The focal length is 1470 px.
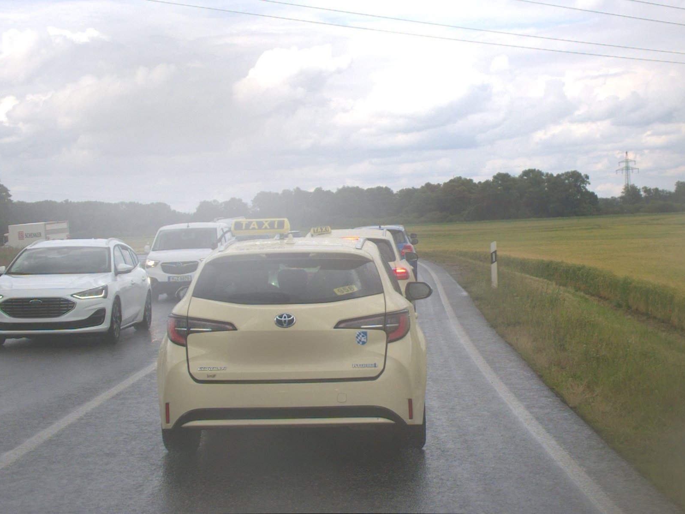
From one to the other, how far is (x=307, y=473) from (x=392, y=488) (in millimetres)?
711

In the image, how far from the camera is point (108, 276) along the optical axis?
20.6 m

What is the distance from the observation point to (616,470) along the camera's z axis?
9.13 meters

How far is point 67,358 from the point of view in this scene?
17.7m

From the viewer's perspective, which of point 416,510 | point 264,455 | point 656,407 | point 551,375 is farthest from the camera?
point 551,375

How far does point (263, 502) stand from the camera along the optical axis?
847cm

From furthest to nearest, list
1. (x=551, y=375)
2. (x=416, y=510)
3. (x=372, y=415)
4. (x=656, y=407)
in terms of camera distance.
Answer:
(x=551, y=375)
(x=656, y=407)
(x=372, y=415)
(x=416, y=510)

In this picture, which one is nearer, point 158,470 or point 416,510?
point 416,510

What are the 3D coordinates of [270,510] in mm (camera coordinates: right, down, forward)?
(-401, 1400, 8150)

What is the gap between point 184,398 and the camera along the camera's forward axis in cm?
880

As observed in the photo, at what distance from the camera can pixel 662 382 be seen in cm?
1340

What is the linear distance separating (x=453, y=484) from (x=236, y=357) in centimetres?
150

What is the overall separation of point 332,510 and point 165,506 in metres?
1.21

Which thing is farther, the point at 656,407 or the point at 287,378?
the point at 656,407

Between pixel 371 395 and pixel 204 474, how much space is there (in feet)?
3.89

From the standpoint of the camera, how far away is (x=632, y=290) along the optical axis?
35882mm

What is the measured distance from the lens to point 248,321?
8808mm

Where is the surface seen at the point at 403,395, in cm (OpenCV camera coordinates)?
(37, 82, 878)

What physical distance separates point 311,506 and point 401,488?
0.79m

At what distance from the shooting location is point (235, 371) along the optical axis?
881 centimetres

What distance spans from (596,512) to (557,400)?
507 centimetres

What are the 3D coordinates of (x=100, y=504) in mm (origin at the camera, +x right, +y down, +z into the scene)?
(-1350, 1371, 8191)

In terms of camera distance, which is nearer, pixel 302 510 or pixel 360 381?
pixel 302 510
